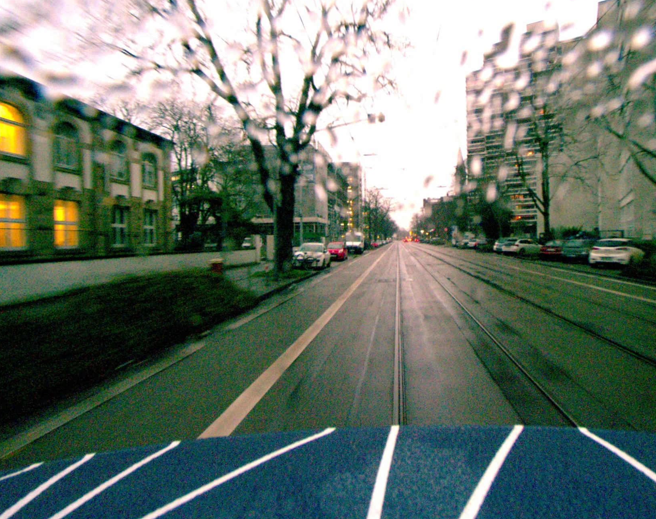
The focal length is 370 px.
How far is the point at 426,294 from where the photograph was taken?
1059 centimetres

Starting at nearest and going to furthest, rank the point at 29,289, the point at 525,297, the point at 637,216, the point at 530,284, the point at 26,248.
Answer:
1. the point at 525,297
2. the point at 29,289
3. the point at 530,284
4. the point at 26,248
5. the point at 637,216

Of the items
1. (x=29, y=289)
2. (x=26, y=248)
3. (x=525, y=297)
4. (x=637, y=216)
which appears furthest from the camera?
(x=637, y=216)

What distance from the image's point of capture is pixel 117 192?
865 inches

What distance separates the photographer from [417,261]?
24308 millimetres

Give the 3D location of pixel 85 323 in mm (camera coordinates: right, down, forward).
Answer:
(-3415, 919, 6202)

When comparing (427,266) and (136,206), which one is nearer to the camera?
(427,266)

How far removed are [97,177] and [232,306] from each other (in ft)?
49.3

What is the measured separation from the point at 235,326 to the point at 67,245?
577 inches

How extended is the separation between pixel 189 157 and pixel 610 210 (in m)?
44.1

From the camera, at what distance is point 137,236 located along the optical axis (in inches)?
918

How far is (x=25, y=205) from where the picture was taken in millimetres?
17367

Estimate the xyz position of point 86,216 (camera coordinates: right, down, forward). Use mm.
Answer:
(-11142, -2109, 20051)

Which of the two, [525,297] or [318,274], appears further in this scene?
[318,274]

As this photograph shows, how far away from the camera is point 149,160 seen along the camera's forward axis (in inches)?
977

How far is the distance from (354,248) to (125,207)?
20742 mm

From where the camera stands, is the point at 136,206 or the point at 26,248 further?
the point at 136,206

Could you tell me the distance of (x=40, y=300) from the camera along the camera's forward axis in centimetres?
1067

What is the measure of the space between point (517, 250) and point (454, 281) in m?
17.7

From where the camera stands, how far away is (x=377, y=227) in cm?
7849

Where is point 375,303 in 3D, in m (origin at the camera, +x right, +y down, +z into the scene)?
(1.38, 1.18, 9.72)

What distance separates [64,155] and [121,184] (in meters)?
3.25

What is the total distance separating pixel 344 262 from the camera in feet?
90.2
